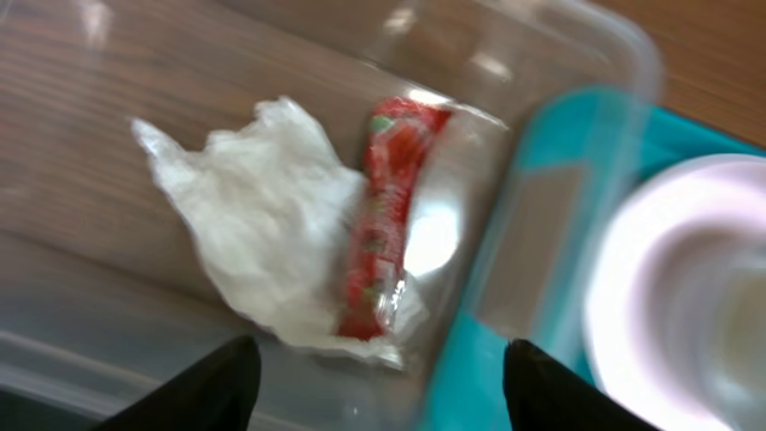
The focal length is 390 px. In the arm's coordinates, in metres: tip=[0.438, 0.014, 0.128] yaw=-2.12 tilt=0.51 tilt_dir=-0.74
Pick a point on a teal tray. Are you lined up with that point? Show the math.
Teal tray: pixel (467, 400)
Where the gripper would land: (359, 293)
Offset right in the image: about 0.065 m
Offset up in the image: about -0.067 m
Image right, in the arm's axes = (cos(yaw), sin(yaw)) = (cos(-2.12), sin(-2.12)) = (-0.522, -0.853)
Image up, in the arm's axes = (-sin(yaw), cos(yaw)) = (0.853, -0.522)
Move = offset right * image right + offset up * image up = 0.065 * (-0.522, -0.853) + (-0.067) * (0.853, -0.522) = (-0.091, -0.020) m
Target = tip + move = (0.438, 0.014) + (-0.091, -0.020) = (0.347, -0.006) m
Length of the move = sqrt((-0.091)^2 + (-0.020)^2) = 0.093 m
Lined up (within 0.02 m)? 0.093 >= 0.02, so no
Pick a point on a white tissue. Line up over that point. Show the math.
White tissue: pixel (265, 192)
Where the gripper would land: (359, 293)
Offset right in the image: about -0.046 m
Offset up in the image: about 0.049 m
Image right, in the arm's axes = (cos(yaw), sin(yaw)) = (cos(-2.12), sin(-2.12)) = (-0.522, -0.853)
Image up, in the arm's axes = (-sin(yaw), cos(yaw)) = (0.853, -0.522)
Move = offset right * image right + offset up * image up = -0.046 * (-0.522, -0.853) + 0.049 * (0.853, -0.522) = (0.066, 0.014) m
Target = tip + move = (0.438, 0.014) + (0.066, 0.014) = (0.504, 0.028) m
Length of the move = sqrt(0.066^2 + 0.014^2) = 0.067 m
Lined up to begin with (within 0.02 m)? 0.067 >= 0.02, so no
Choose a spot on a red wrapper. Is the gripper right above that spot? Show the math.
Red wrapper: pixel (408, 121)
Where the gripper would land: (359, 293)
Offset right in the image: about 0.026 m
Offset up in the image: about 0.093 m
Image right, in the arm's axes = (cos(yaw), sin(yaw)) = (cos(-2.12), sin(-2.12)) = (-0.522, -0.853)
Image up, in the arm's axes = (-sin(yaw), cos(yaw)) = (0.853, -0.522)
Move = offset right * image right + offset up * image up = 0.026 * (-0.522, -0.853) + 0.093 * (0.853, -0.522) = (0.066, -0.071) m
Target = tip + move = (0.438, 0.014) + (0.066, -0.071) = (0.504, -0.057) m
Length of the move = sqrt(0.066^2 + (-0.071)^2) = 0.097 m
Lined up (within 0.02 m)? 0.097 >= 0.02, so no
